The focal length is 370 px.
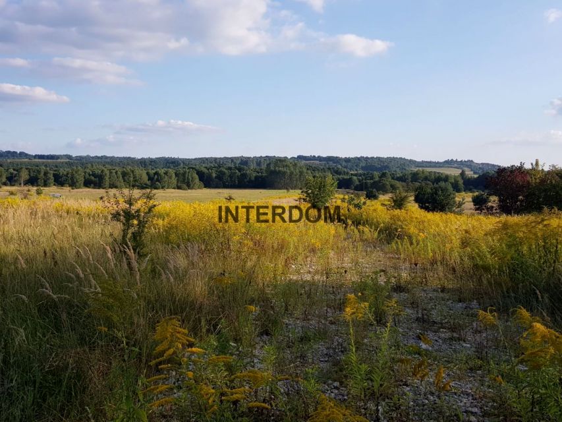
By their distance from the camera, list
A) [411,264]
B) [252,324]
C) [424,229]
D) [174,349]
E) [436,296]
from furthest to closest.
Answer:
1. [424,229]
2. [411,264]
3. [436,296]
4. [252,324]
5. [174,349]

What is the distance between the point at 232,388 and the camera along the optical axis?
90.7 inches

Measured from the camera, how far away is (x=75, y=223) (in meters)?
7.94

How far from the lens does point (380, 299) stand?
14.2 feet

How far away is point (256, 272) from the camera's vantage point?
508 cm

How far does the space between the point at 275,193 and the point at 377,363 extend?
57094 mm

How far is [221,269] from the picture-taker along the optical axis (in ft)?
16.1

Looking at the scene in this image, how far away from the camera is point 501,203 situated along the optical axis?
1614 cm

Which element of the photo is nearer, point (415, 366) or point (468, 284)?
point (415, 366)

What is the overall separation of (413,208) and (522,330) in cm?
1617

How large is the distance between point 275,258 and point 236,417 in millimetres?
4450

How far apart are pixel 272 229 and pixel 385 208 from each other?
10.5 meters

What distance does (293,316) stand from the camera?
4.12m

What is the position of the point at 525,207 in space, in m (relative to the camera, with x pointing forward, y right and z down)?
(14.93, 9.74, -0.14)

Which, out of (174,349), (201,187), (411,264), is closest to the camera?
(174,349)

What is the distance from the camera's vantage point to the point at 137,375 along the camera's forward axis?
260 cm

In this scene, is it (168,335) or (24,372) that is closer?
(168,335)

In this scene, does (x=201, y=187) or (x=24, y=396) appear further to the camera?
(x=201, y=187)

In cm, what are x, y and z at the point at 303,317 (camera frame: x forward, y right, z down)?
(411, 25, 117)

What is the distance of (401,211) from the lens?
13.6 m

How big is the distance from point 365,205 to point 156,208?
10637 millimetres

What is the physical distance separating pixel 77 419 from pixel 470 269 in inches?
225

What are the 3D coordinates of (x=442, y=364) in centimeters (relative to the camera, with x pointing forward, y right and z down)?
(298, 128, 122)
